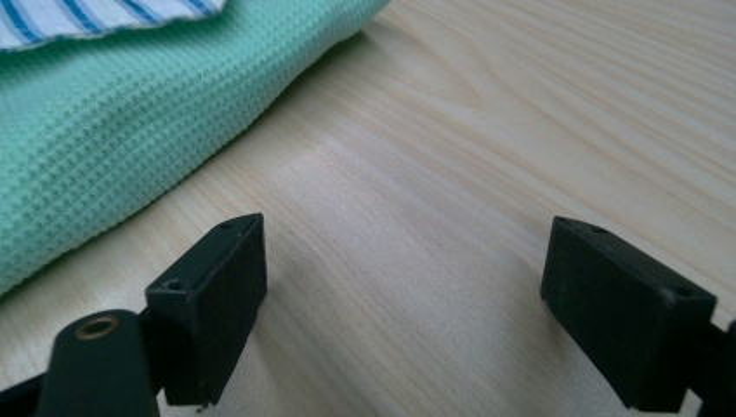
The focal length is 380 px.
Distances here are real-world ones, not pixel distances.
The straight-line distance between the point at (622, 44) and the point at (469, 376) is 14.8 cm.
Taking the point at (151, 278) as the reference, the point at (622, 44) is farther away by 4.8 cm.
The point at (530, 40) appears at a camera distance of 15.5 cm.
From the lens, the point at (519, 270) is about 10.7 cm away.
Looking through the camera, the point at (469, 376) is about 9.4 cm away.
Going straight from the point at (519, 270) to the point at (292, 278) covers 6.5 cm.
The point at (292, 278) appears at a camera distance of 10.6 cm.
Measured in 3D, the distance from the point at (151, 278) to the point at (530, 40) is 16.4 cm.
